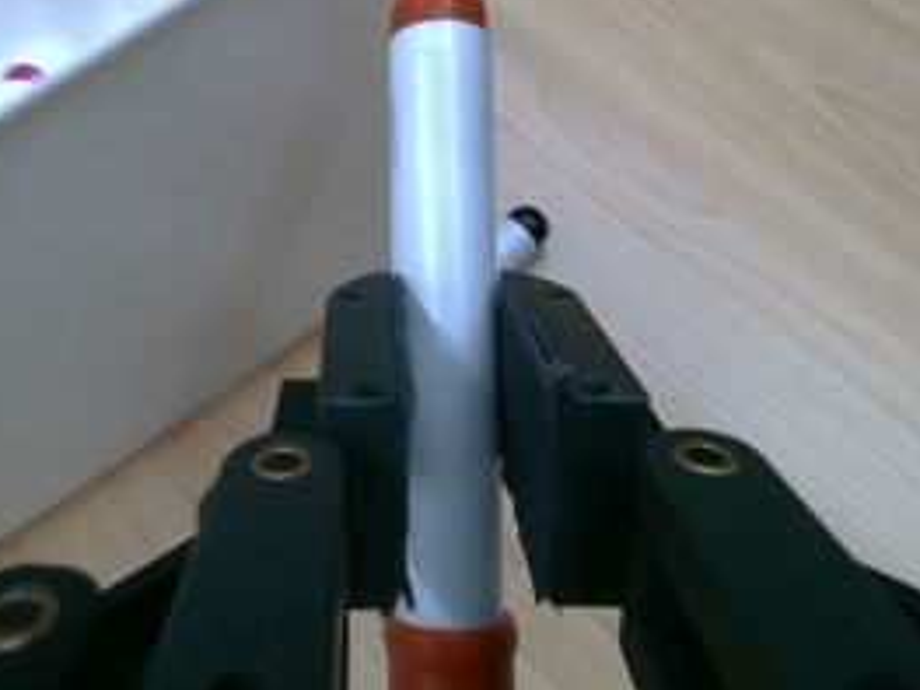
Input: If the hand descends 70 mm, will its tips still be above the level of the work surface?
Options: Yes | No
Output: Yes
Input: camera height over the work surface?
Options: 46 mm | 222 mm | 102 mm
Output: 222 mm
